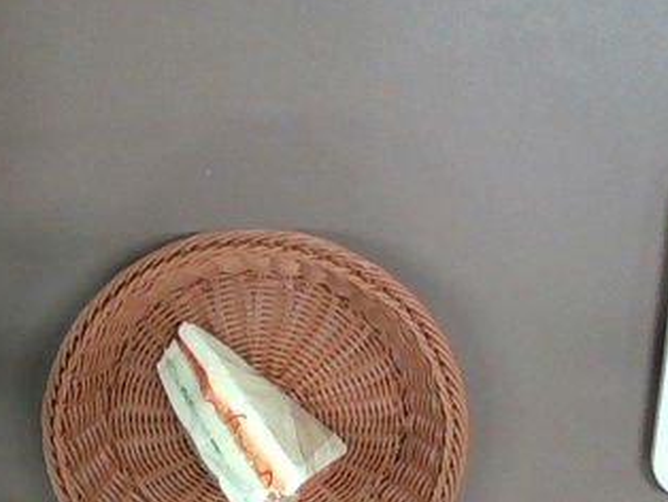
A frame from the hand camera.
Which item needs only a narrow doorway for the arm to carry it through, the sandwich or the basket weave?
[A] the basket weave [B] the sandwich
Answer:
[B] the sandwich
If you wanted to hide one of these under the other, which would go underneath, the sandwich or the basket weave?
[A] the basket weave [B] the sandwich
Answer:
[B] the sandwich
